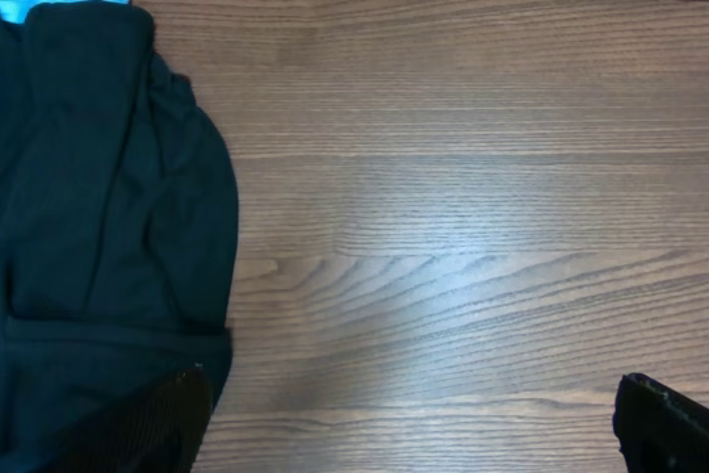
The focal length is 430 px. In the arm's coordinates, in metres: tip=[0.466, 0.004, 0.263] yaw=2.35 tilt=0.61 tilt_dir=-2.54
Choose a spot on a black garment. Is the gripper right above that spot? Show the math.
Black garment: pixel (117, 196)
Where the gripper would land: (374, 322)
Offset right in the image: about -0.194 m
Offset up in the image: about 0.094 m
Image right, in the arm's axes = (cos(yaw), sin(yaw)) = (cos(2.35), sin(2.35)) = (-0.703, 0.711)
Image up, in the arm's axes = (-sin(yaw), cos(yaw)) = (-0.711, -0.703)
Move = offset right * image right + offset up * image up = -0.194 * (-0.703, 0.711) + 0.094 * (-0.711, -0.703) = (0.070, -0.204) m
Goal = tip + move = (0.466, 0.004) + (0.070, -0.204) = (0.536, -0.200) m
Distance to move = sqrt(0.070^2 + (-0.204)^2) = 0.216 m
Lined up (within 0.02 m)? 0.216 >= 0.02, so no
